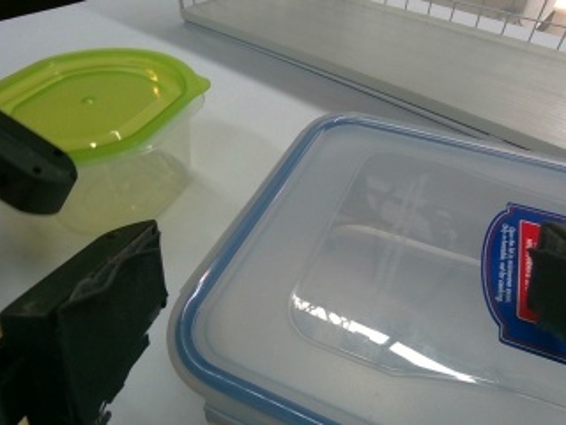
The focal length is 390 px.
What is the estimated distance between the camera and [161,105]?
0.184 meters

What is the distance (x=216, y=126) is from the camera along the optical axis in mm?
281

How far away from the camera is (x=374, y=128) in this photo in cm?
15.5

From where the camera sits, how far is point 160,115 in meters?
0.178

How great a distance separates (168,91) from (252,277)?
12.3 centimetres

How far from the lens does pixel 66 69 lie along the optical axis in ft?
0.675

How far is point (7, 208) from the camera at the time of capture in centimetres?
23.1

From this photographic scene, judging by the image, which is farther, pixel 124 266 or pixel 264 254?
pixel 264 254

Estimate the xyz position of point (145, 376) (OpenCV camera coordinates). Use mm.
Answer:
(-56, 67, 161)

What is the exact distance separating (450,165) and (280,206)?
0.067 metres

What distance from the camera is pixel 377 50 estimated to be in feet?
1.072

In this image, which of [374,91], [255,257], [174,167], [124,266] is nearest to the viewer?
[124,266]

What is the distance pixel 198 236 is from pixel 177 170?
0.058 m

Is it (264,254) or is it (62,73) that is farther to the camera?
(62,73)

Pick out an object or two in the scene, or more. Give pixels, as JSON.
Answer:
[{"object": "label", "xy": [524, 273]}]

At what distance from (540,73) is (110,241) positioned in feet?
1.125

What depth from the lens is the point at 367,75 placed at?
11.63 inches

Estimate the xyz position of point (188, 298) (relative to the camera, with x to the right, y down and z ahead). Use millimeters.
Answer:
(-25, 23, 105)
